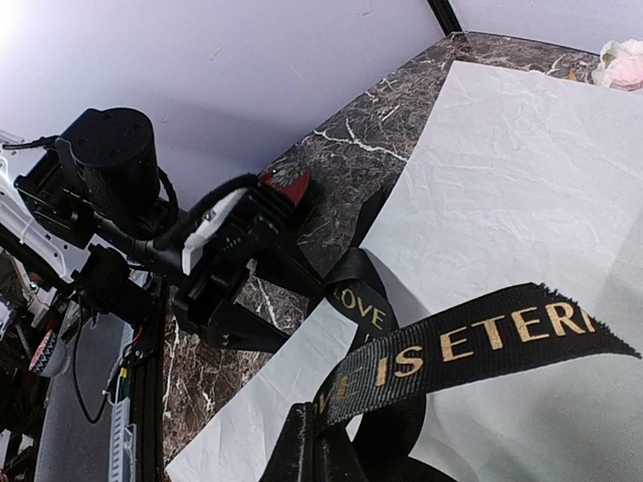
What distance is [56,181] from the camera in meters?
0.237

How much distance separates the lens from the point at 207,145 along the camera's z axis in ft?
1.986

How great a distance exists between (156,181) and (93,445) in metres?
0.448

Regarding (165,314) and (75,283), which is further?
(165,314)

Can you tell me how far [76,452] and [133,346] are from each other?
22.4 centimetres

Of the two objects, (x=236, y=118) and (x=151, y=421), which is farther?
(x=236, y=118)

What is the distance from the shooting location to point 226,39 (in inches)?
20.25

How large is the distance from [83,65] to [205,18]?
23.4 centimetres

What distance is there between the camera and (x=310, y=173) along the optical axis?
0.497 m

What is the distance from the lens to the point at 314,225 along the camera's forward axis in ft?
1.347

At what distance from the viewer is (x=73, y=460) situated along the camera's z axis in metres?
0.393

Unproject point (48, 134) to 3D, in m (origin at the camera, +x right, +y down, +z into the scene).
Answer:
(-0.503, -0.206, 0.501)

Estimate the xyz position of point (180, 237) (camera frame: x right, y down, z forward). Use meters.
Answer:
(-0.094, -0.003, 0.234)

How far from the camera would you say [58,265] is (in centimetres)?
38.7

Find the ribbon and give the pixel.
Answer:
(472, 342)

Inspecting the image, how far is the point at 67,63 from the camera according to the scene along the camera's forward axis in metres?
0.449

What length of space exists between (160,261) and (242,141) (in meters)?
0.434

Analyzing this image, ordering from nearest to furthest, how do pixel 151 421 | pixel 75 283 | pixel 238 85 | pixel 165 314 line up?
pixel 151 421, pixel 75 283, pixel 165 314, pixel 238 85
